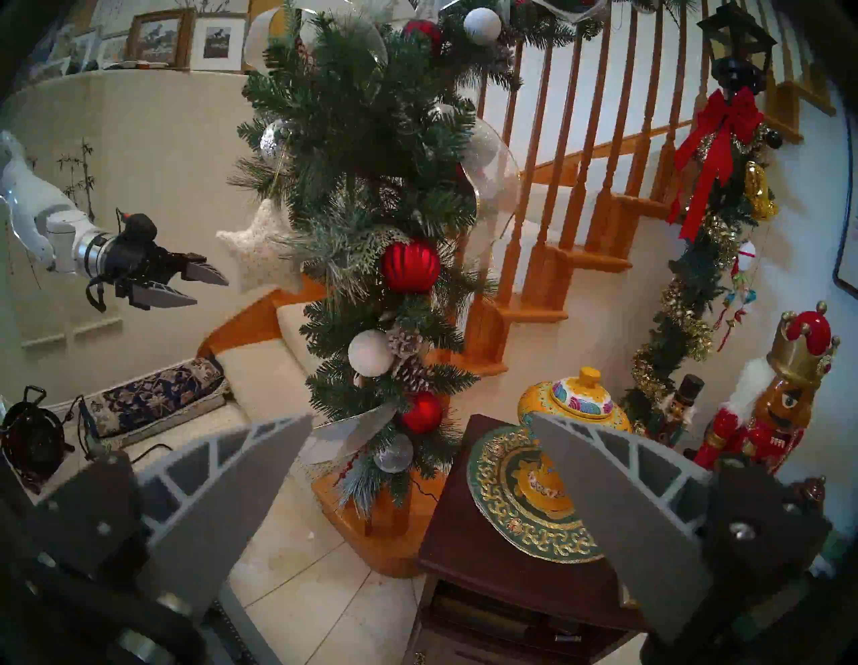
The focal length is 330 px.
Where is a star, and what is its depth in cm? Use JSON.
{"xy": [263, 250], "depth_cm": 37.9}
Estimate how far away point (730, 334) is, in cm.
83.9
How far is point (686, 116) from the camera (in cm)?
82.3
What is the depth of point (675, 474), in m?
0.06
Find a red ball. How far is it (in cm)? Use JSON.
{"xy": [409, 266], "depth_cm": 39.3}
